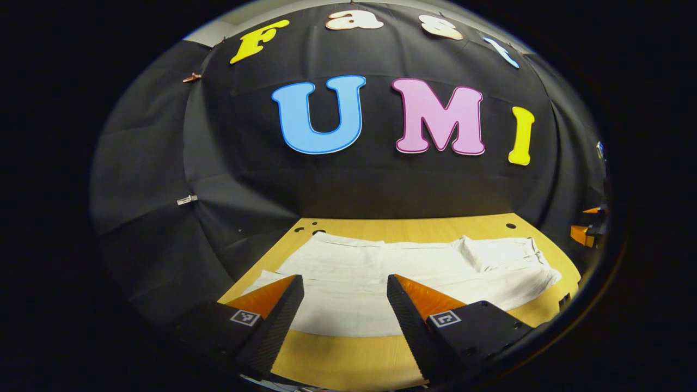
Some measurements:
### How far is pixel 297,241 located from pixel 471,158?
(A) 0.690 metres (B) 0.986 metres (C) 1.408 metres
A

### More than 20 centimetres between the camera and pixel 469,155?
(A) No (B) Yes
B

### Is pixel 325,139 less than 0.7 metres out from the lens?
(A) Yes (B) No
A

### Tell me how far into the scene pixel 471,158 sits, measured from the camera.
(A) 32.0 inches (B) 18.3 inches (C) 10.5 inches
B

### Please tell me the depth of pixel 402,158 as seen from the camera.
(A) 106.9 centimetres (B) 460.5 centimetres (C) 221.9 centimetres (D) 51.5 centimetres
D

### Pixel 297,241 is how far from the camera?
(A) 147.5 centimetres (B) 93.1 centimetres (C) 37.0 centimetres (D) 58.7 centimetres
D

